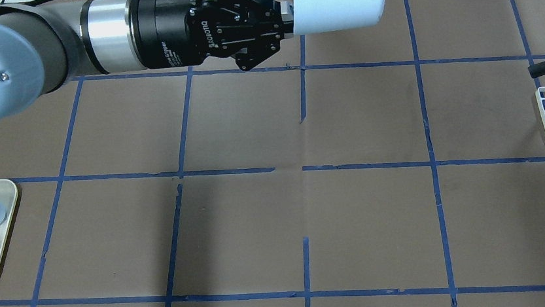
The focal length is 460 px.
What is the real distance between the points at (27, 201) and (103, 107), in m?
0.240
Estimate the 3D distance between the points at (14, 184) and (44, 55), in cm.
61.6
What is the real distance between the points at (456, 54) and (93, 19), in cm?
76.3
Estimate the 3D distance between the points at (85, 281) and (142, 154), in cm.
26.0
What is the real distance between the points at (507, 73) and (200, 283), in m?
0.739
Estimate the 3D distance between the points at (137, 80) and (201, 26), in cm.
58.6
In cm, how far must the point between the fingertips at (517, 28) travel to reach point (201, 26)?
31.0
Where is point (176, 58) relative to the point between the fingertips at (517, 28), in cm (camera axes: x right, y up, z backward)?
-33.5, -2.2, -2.8
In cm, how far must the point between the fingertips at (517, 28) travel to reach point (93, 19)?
41.2
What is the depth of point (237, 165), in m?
0.898
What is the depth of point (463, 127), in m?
0.904
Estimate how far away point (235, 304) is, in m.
0.785
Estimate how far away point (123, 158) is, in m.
0.915
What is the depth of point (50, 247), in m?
0.843
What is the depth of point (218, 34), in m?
0.463
